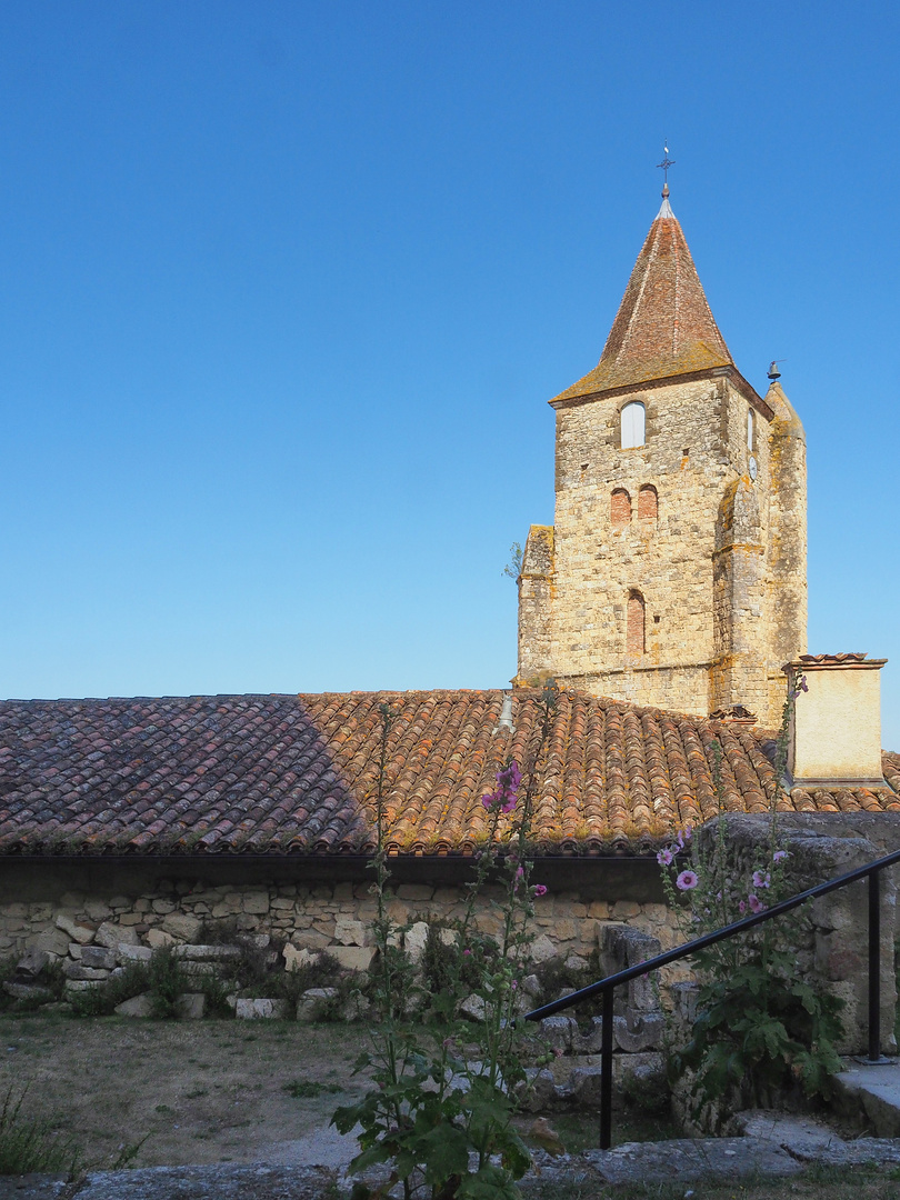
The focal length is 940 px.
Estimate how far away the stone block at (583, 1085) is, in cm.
615.6
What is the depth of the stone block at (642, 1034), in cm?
691.0
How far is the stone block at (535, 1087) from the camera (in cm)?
609.8
